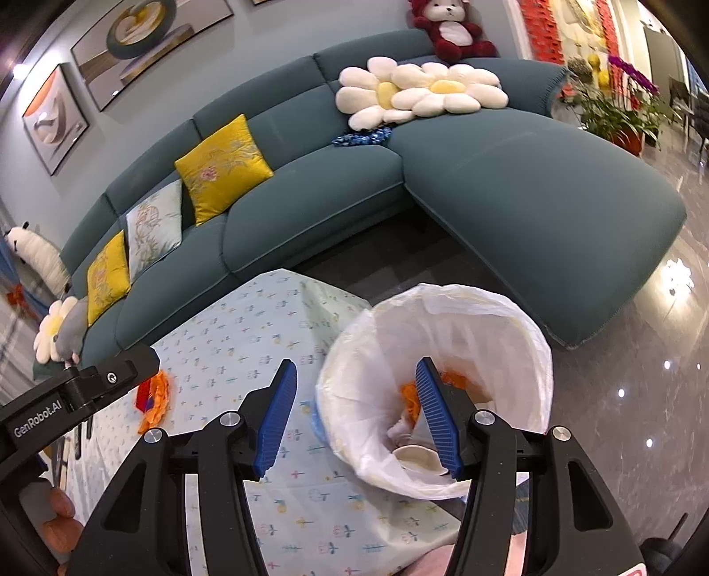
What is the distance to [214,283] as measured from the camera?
883mm

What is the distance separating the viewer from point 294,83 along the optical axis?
107.2cm

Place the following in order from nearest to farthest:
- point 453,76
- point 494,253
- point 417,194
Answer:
point 494,253 → point 417,194 → point 453,76

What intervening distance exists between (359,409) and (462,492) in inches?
7.23

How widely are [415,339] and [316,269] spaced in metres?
0.870

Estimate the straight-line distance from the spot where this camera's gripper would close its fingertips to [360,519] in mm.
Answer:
212

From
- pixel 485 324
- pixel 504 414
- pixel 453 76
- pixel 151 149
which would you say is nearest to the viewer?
pixel 485 324

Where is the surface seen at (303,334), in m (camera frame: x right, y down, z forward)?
(-0.080, 0.055, 0.408)

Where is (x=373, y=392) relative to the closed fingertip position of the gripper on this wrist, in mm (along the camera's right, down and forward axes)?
(25, 103, 260)

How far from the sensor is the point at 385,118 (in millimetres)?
1053

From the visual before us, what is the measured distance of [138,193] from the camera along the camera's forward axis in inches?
43.52

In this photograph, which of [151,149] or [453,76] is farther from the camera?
[151,149]

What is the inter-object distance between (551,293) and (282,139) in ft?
4.128

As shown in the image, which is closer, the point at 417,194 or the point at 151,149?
the point at 417,194

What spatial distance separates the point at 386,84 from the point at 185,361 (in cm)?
140.4

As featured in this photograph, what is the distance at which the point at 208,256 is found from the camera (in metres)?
0.888

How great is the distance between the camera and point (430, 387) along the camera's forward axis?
102 mm

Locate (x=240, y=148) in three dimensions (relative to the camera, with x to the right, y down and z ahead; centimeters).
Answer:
(-51.6, -66.5, 101.6)

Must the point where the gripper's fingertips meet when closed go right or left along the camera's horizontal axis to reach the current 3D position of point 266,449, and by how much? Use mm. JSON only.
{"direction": "left", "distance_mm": 29}

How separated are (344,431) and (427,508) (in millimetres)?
169

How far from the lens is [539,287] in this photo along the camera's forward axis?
0.418 meters

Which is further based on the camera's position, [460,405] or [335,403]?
[335,403]

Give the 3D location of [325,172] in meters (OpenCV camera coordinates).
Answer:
(-0.108, -0.441, 0.893)

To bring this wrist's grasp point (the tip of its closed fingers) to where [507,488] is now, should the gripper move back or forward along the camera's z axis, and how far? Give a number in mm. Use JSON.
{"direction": "back", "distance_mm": 81}

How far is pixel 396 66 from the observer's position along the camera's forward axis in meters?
1.034

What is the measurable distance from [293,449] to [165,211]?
1247 mm

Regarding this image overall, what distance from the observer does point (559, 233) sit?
400mm
